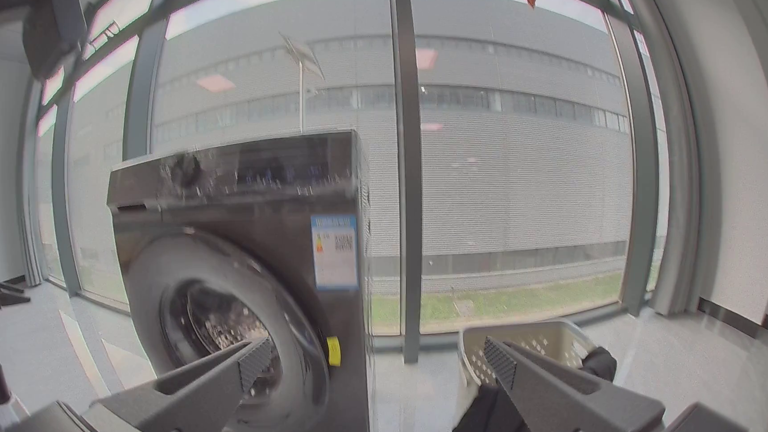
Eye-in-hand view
The blue-and-white label length?
a. 4.3 centimeters
b. 11.2 centimeters
c. 7.0 centimeters
d. 18.0 centimeters
b
3.1 centimeters of clearance, enough for the blue-and-white label?
a. Yes
b. No
b
Report the point-to-point distance between the washing machine seen at 244,240 and the blue-and-white label seen at 333,233.
a. 14.6 centimeters
b. 23.7 centimeters
a
What is the distance between the camera and the blue-and-white label?
a. 33.3 centimeters
b. 16.6 centimeters
a
